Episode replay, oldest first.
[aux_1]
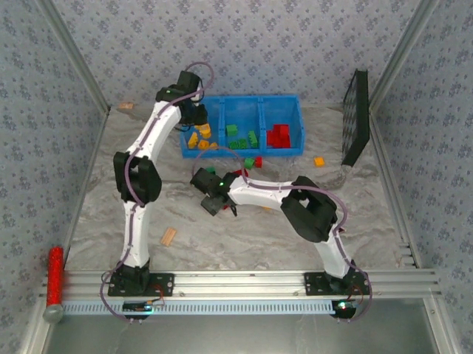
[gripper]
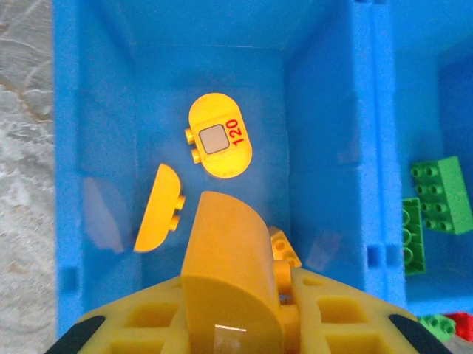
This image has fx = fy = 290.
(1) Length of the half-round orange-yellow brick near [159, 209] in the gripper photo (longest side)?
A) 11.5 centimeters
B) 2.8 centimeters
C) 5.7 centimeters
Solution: C
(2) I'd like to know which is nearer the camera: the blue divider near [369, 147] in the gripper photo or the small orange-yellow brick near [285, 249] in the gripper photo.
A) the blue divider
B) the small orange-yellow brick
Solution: A
